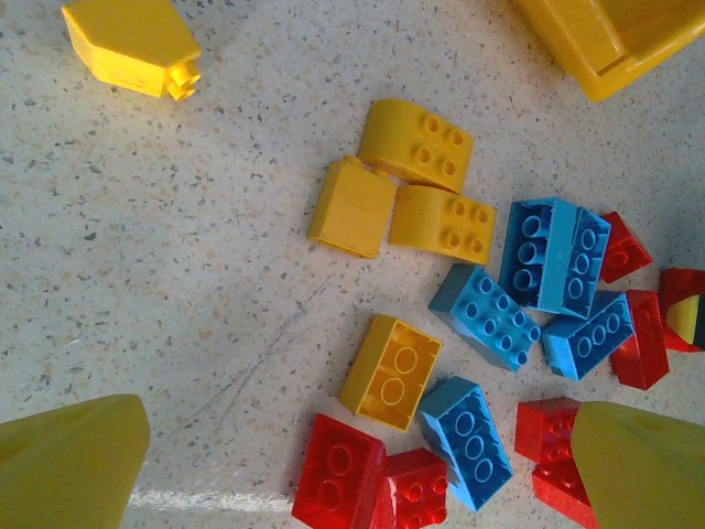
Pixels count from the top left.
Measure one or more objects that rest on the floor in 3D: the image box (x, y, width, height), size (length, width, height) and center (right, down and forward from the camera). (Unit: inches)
yellow toy brick: [339, 314, 104, 117]; [1.9, 1.4, 0.9]; [0.7, 2.1, 8.4] in
yellow toy brick: [358, 99, 116, 95]; [2.2, 1.3, 0.9]; [1.3, -2.3, 8.6] in
yellow toy brick: [389, 185, 107, 79]; [2.2, 1.2, 0.9]; [1.9, -0.8, 8.9] in
blue toy brick: [419, 377, 94, 133]; [2.7, 1.4, 1.0]; [2.3, 3.8, 9.3] in
blue toy brick: [429, 263, 112, 108]; [2.5, 1.3, 0.9]; [2.9, 1.2, 9.5] in

